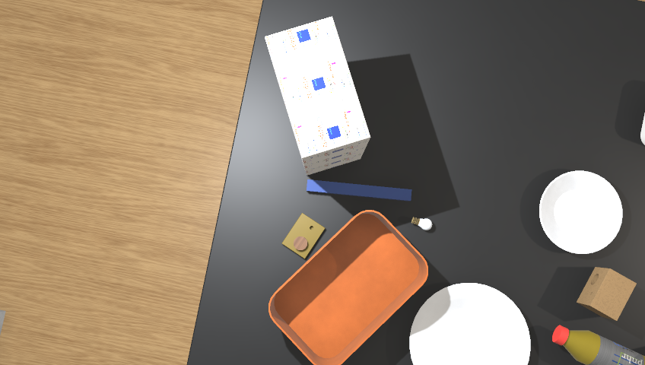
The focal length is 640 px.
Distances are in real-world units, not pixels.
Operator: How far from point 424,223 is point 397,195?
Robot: about 6.5 centimetres
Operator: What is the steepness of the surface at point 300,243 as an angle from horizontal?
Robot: about 0 deg
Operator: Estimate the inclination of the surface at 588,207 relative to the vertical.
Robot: about 90 deg
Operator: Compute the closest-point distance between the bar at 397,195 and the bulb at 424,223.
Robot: about 2.7 centimetres
